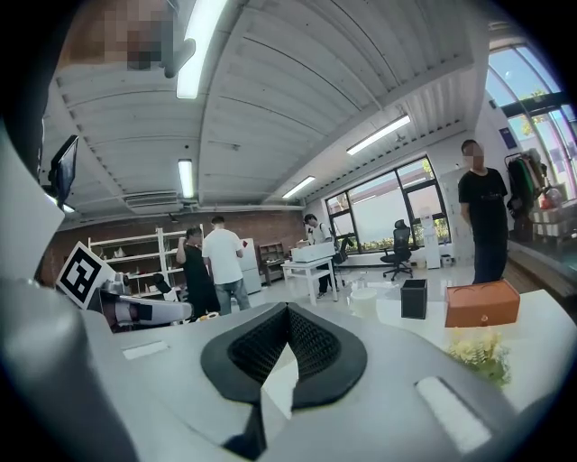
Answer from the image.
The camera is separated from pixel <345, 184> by 3.84 m.
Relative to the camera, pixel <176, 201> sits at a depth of 2.65 m.
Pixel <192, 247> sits 1.63 m from the camera.
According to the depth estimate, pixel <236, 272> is 1.61 m from the camera.
